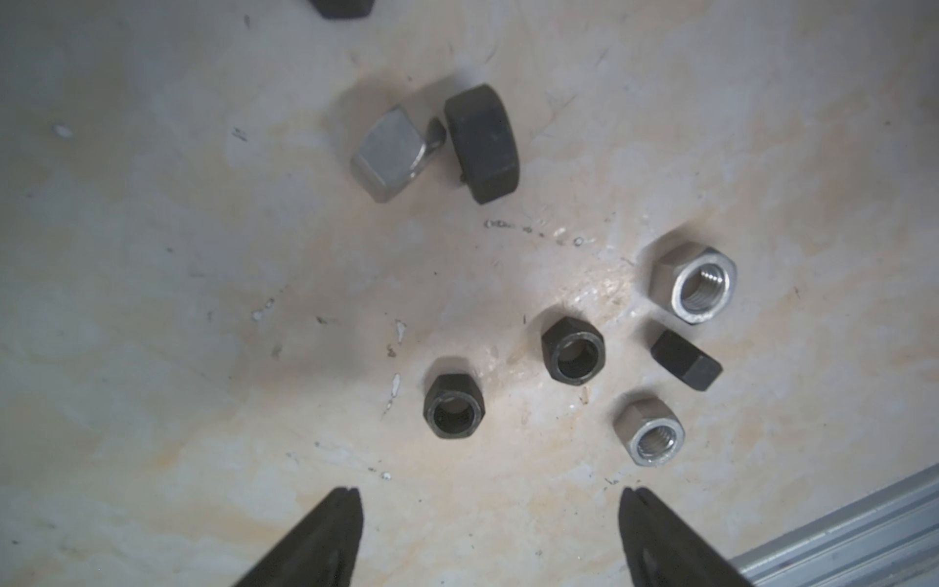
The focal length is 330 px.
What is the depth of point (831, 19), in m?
0.096
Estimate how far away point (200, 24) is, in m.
0.082
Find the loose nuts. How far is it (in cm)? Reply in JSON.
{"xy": [685, 359], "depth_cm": 11.5}
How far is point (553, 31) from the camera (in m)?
0.090
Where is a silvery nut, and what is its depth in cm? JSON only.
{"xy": [389, 157], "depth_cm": 7.8}
